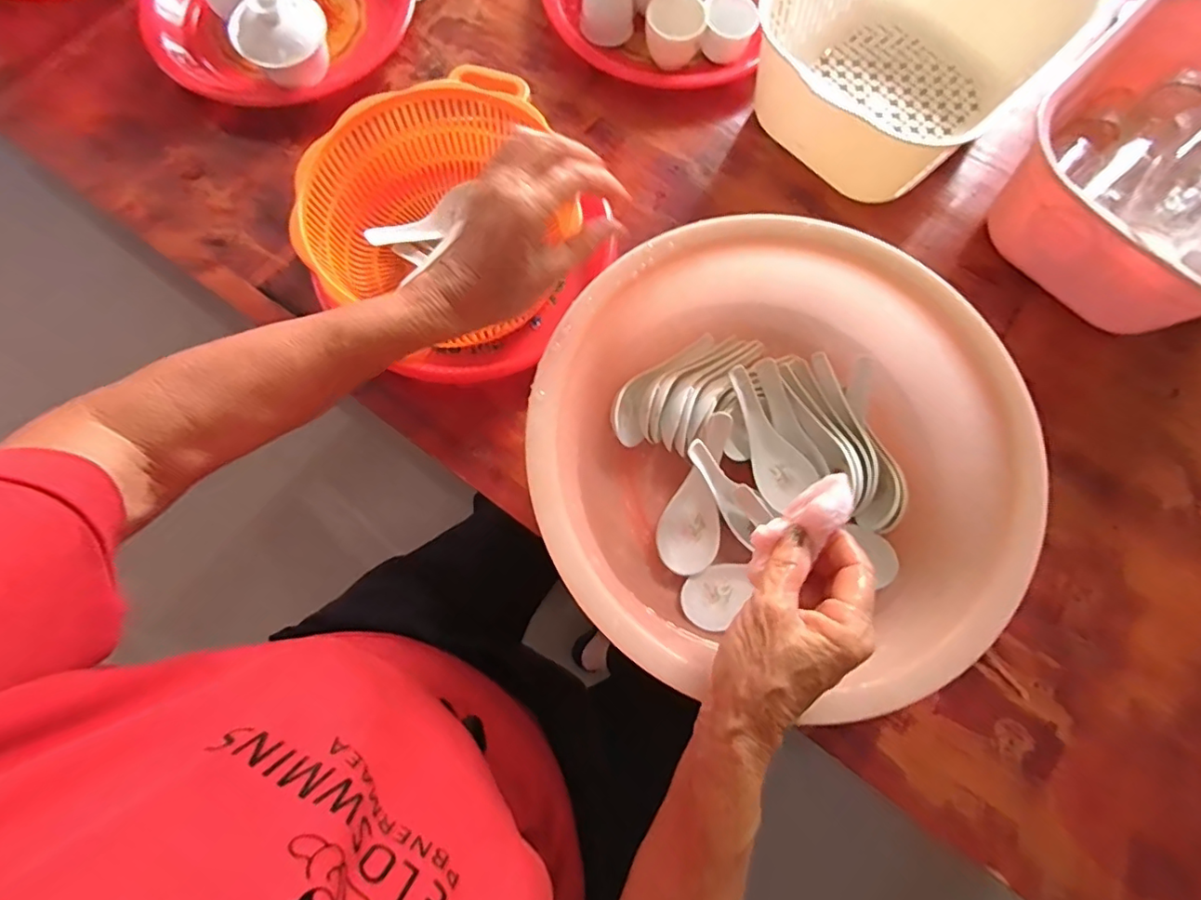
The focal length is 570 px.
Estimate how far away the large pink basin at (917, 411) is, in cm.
41.2
